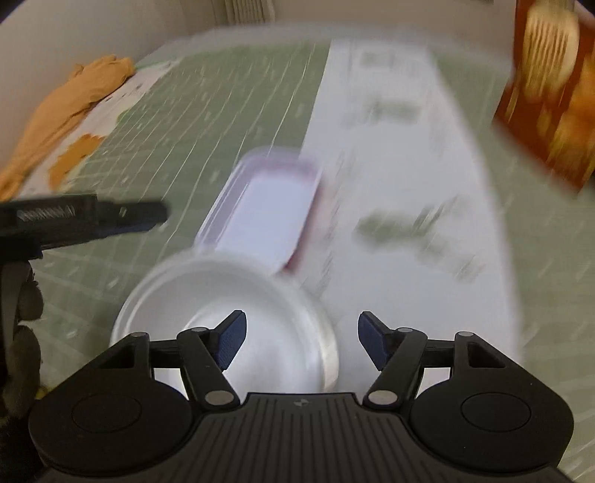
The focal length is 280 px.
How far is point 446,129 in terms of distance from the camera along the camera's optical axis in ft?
1.36

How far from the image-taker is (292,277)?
30.3 cm

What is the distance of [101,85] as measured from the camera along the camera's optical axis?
27.69 inches

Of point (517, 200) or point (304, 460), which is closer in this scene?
point (304, 460)

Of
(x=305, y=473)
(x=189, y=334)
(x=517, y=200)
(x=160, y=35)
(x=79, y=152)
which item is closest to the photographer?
(x=305, y=473)

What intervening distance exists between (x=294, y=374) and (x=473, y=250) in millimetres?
251

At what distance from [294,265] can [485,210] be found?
272 millimetres

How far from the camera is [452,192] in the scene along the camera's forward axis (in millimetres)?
339

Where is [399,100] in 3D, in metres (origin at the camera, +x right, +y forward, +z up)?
(0.197, 0.470, 0.304)

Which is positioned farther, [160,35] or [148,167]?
[160,35]

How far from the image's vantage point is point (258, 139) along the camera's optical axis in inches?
16.84

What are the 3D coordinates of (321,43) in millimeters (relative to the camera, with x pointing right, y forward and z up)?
(62, 684, 650)

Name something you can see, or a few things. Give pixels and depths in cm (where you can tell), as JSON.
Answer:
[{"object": "shallow rectangular tray", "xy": [267, 211], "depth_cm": 35.0}, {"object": "round white bowl", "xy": [222, 315]}]

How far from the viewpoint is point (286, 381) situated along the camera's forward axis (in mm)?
240

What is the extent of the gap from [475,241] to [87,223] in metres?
0.38

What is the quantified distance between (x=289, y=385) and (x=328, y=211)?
0.21m

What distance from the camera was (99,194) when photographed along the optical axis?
0.42 m

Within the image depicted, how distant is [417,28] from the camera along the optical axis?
78.9cm
